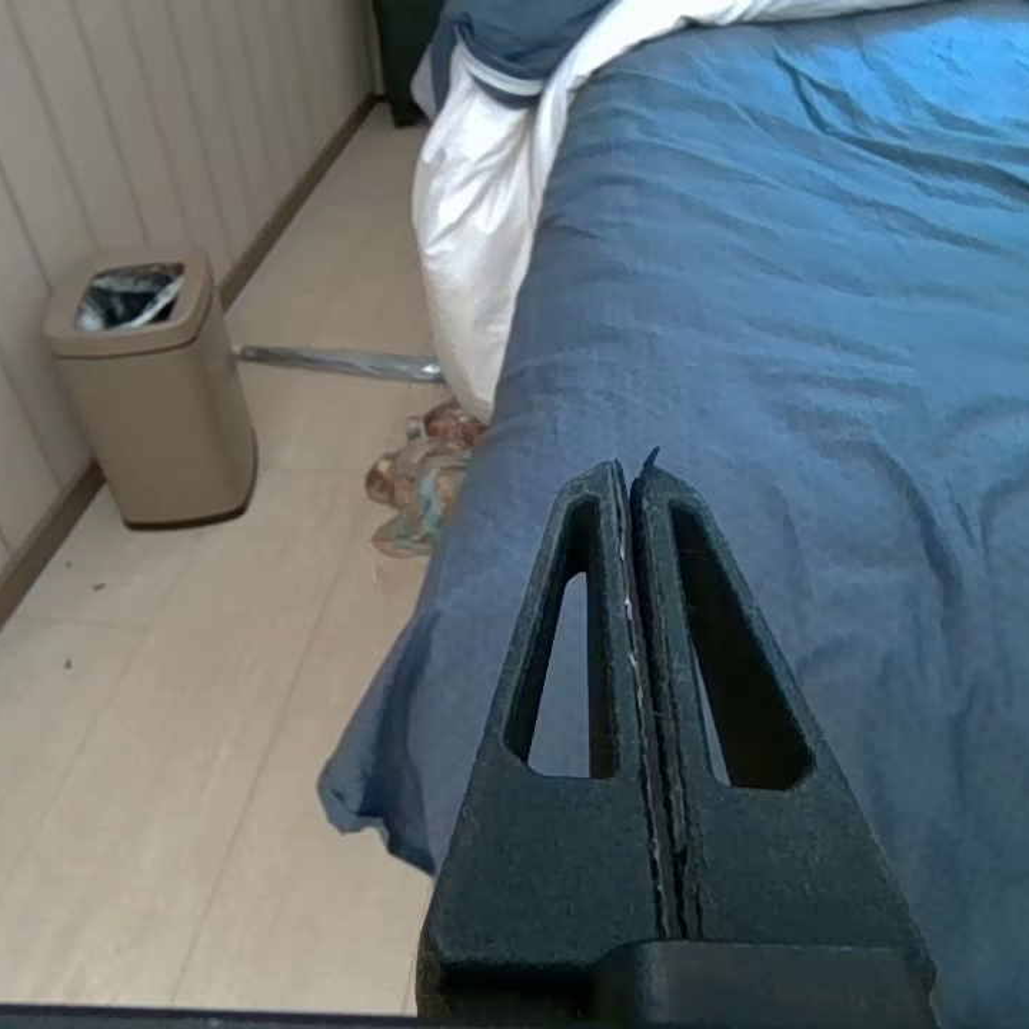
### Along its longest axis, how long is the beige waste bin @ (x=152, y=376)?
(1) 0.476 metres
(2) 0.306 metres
(2) 0.306 metres

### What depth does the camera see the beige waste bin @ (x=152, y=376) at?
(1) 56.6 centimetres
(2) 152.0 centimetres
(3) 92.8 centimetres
(3) 92.8 centimetres

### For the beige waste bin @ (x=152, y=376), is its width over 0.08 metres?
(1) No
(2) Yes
(2) Yes

